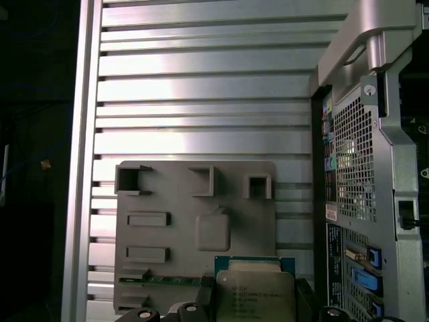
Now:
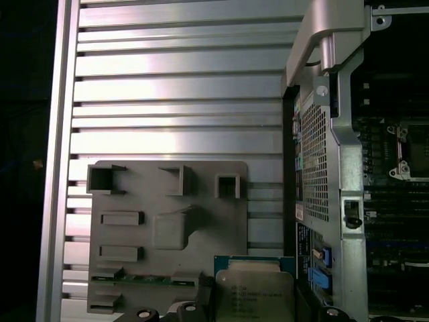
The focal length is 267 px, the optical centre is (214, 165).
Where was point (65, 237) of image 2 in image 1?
[89, 238]
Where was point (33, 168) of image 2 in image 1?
[41, 169]
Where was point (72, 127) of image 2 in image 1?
[95, 127]
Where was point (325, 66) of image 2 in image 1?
[373, 65]
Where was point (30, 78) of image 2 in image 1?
[37, 79]
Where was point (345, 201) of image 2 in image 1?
[399, 202]
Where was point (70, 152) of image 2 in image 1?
[94, 152]
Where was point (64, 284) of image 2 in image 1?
[89, 285]
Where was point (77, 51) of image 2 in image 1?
[100, 51]
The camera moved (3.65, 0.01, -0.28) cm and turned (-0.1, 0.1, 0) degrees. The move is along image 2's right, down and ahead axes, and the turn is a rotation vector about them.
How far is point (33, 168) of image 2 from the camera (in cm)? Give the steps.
Match in image 1: (41, 169)
Lens distortion: small
Corrected for the turn = (41, 169) rotated by (0.1, -0.1, 0) degrees = (40, 169)
Disparity in x = 40 - 33 = 7 px, too small to triangulate
Estimated depth ≈ 134.5 cm
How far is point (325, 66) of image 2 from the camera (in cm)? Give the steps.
Match in image 1: (373, 65)
Lens distortion: small
Corrected for the turn = (373, 65) rotated by (0.1, -0.1, 0) degrees = (372, 65)
Disparity in x = 372 - 325 = 47 px
Pixels from centre = 372 - 214 = 158 px
Depth = (focal length * move right - pixels from centre * move ahead) / disparity = (267 * 3.65 - 158 * (-0.28)) / 47 = (974.55 - (-44.24)) / 47 = 1018.79 / 47 = 21.7 cm
